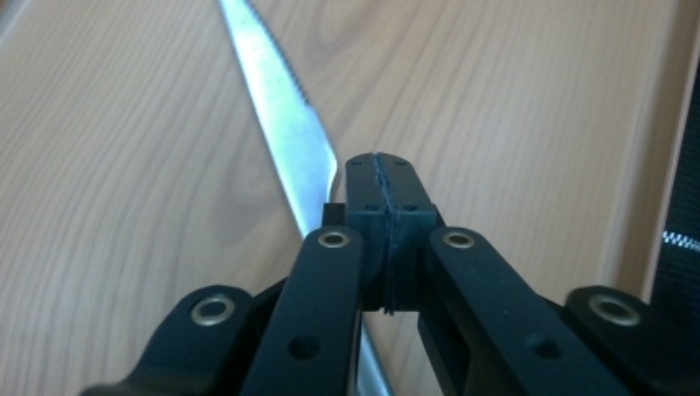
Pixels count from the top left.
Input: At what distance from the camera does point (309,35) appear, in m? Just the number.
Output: 0.148
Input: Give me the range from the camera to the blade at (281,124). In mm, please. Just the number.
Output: 140
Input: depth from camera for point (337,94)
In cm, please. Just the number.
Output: 14.4
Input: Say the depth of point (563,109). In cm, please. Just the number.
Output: 15.1
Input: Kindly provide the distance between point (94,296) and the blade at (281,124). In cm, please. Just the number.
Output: 9.1
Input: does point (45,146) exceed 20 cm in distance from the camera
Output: nope
